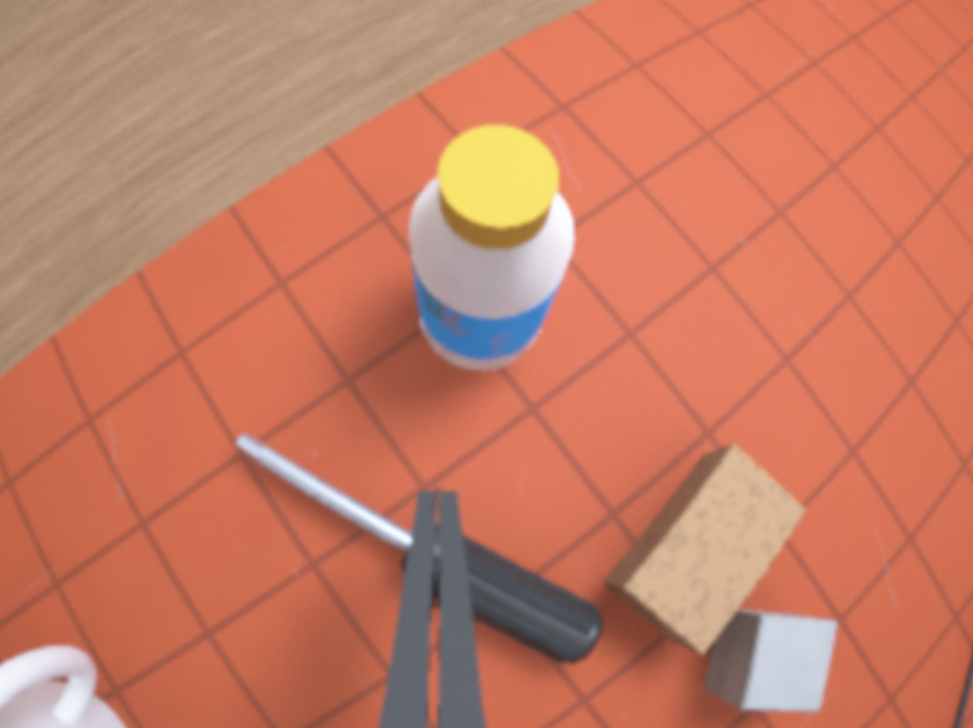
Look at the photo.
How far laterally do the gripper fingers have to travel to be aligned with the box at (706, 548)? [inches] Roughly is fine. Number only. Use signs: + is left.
-3
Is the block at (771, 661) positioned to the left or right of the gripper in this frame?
right
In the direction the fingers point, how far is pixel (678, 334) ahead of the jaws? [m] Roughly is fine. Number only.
0.10
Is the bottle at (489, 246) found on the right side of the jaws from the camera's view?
yes
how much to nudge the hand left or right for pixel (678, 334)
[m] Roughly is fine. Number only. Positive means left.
-0.09
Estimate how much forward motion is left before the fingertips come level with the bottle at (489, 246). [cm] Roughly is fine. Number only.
3
